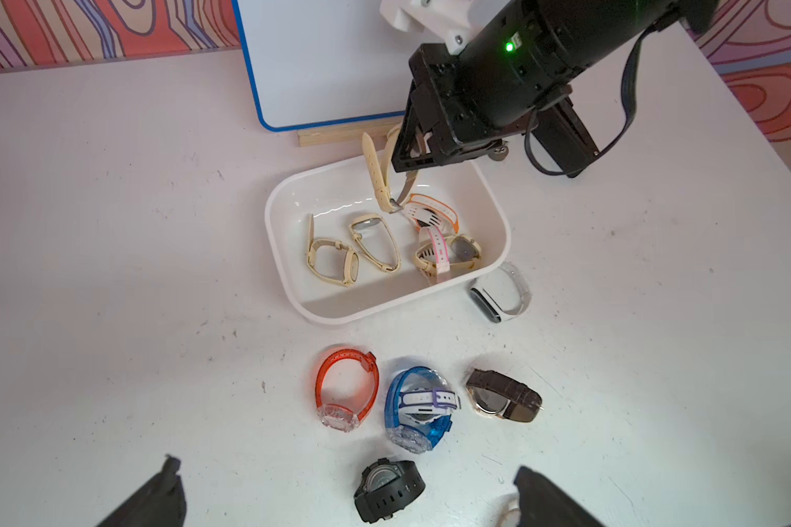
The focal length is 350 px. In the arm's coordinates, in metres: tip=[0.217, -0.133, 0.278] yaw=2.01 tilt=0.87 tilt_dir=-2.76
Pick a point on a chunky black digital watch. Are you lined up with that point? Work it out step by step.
Chunky black digital watch: pixel (386, 488)
Where the gripper would land if lowered straight down: (326, 463)
Gap right in the picture ≈ 0.049 m
Gap up in the picture ≈ -0.016 m
Picture right, in the arm's axes = (cos(yaw), sin(yaw)) = (cos(2.01), sin(2.01)) = (-0.425, 0.905)
Picture up, in the arm's axes = (-sin(yaw), cos(yaw)) = (-0.905, -0.425)
Move = gap right * picture right + gap up * picture up = 0.049 * (-0.425, 0.905) + (-0.016) * (-0.905, -0.425) = (-0.006, 0.051) m
New position = tip + move = (0.217, -0.133) + (-0.006, 0.051) = (0.211, -0.082) m
Distance to move = sqrt((-0.006)^2 + 0.051^2) = 0.051 m
Lined up (within 0.02 m)? 0.051 >= 0.02, so no
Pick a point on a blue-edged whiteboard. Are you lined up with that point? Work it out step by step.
Blue-edged whiteboard: pixel (318, 52)
Where the gripper would land if lowered straight down: (326, 463)
Gap right in the picture ≈ -0.017 m
Gap up in the picture ≈ 0.374 m
Picture right, in the arm's axes = (cos(yaw), sin(yaw)) = (cos(2.01), sin(2.01)) = (-0.425, 0.905)
Picture up, in the arm's axes = (-sin(yaw), cos(yaw)) = (-0.905, -0.425)
Move = gap right * picture right + gap up * picture up = -0.017 * (-0.425, 0.905) + 0.374 * (-0.905, -0.425) = (-0.331, -0.174) m
New position = tip + move = (0.217, -0.133) + (-0.331, -0.174) = (-0.114, -0.307) m
Distance to move = sqrt((-0.331)^2 + (-0.174)^2) = 0.374 m
Lined up (within 0.02 m)? 0.374 >= 0.02, so no
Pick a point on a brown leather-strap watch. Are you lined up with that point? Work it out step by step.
Brown leather-strap watch: pixel (501, 402)
Where the gripper would land if lowered straight down: (326, 463)
Gap right in the picture ≈ 0.175 m
Gap up in the picture ≈ 0.052 m
Picture right, in the arm's axes = (cos(yaw), sin(yaw)) = (cos(2.01), sin(2.01)) = (-0.425, 0.905)
Picture up, in the arm's axes = (-sin(yaw), cos(yaw)) = (-0.905, -0.425)
Move = gap right * picture right + gap up * picture up = 0.175 * (-0.425, 0.905) + 0.052 * (-0.905, -0.425) = (-0.121, 0.136) m
New position = tip + move = (0.217, -0.133) + (-0.121, 0.136) = (0.096, 0.003) m
Distance to move = sqrt((-0.121)^2 + 0.136^2) = 0.182 m
Lined up (within 0.02 m)? 0.182 >= 0.02, so no
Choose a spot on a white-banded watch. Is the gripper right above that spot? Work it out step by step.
White-banded watch: pixel (501, 293)
Where the gripper would land if lowered straight down: (326, 463)
Gap right in the picture ≈ 0.203 m
Gap up in the picture ≈ 0.170 m
Picture right, in the arm's axes = (cos(yaw), sin(yaw)) = (cos(2.01), sin(2.01)) = (-0.425, 0.905)
Picture up, in the arm's axes = (-sin(yaw), cos(yaw)) = (-0.905, -0.425)
Move = gap right * picture right + gap up * picture up = 0.203 * (-0.425, 0.905) + 0.170 * (-0.905, -0.425) = (-0.240, 0.111) m
New position = tip + move = (0.217, -0.133) + (-0.240, 0.111) = (-0.023, -0.022) m
Distance to move = sqrt((-0.240)^2 + 0.111^2) = 0.264 m
Lined up (within 0.02 m)? 0.264 >= 0.02, so no
